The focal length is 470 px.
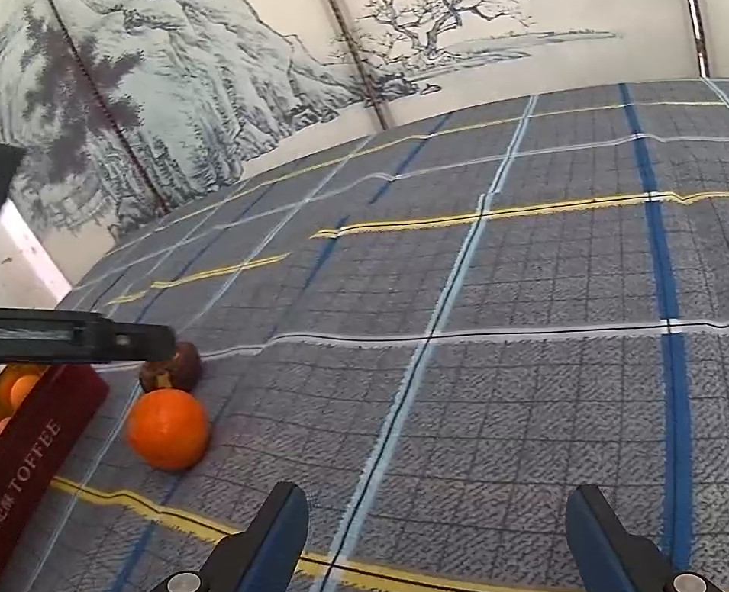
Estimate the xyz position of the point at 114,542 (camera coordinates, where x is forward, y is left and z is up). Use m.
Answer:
(0.187, 0.130, -0.114)

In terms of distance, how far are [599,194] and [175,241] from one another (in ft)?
1.701

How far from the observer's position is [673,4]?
0.439 metres

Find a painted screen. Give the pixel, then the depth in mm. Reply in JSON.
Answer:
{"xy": [433, 2], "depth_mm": 577}

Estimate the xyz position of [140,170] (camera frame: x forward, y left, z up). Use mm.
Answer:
(880, 468, 272)

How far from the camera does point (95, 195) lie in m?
0.941

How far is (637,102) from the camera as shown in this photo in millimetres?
381

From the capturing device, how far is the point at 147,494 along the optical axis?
0.205m

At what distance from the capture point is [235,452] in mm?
203

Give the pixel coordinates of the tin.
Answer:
[28, 468]

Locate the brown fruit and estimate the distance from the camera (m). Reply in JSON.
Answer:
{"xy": [181, 366], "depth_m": 0.262}

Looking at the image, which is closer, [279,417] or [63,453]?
[279,417]

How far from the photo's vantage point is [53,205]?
3.221 ft

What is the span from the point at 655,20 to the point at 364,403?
2.071ft

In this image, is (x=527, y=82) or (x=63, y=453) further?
(x=527, y=82)

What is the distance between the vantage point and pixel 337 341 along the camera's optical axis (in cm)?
23.8

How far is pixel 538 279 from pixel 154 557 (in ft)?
0.722

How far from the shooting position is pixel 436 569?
0.122m

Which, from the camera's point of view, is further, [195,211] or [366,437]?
[195,211]

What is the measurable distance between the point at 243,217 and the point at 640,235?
1.392 feet
